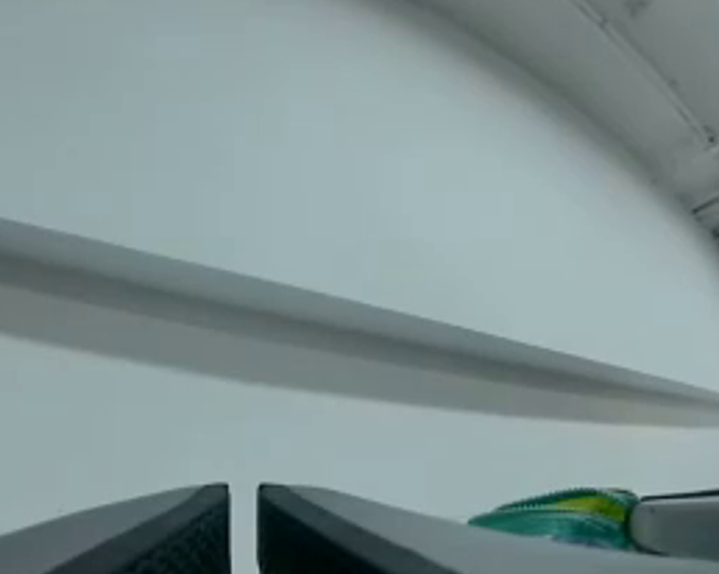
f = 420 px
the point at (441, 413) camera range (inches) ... 42
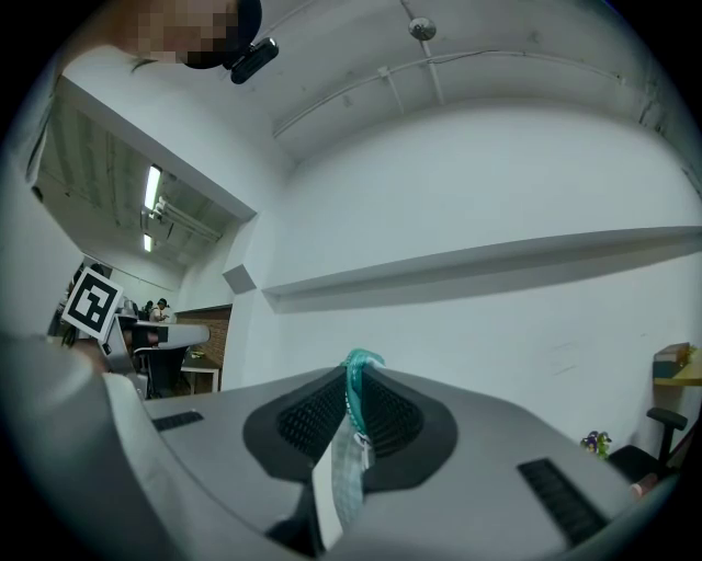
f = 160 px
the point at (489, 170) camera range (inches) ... 24
